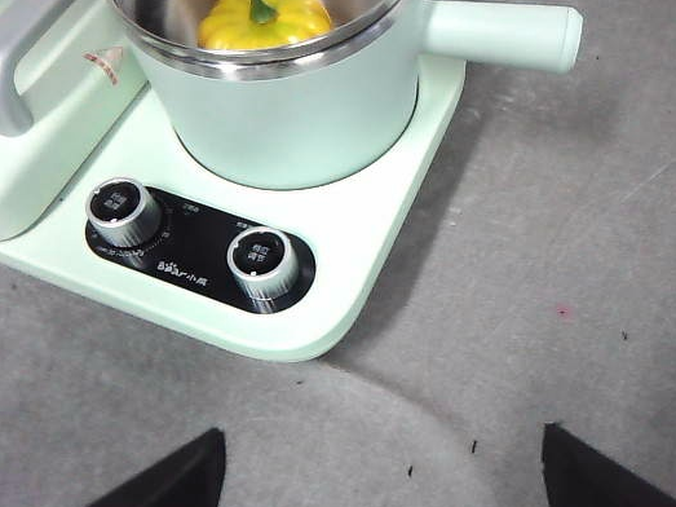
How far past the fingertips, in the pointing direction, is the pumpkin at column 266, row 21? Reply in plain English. Around 25.0 cm forward.
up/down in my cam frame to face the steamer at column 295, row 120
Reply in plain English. Looks like up.
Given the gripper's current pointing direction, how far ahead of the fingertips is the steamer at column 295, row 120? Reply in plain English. Around 19.8 cm to go.
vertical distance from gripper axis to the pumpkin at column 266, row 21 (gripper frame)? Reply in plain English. 10.1 cm up in the wrist view.
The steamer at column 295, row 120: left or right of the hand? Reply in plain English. Left.
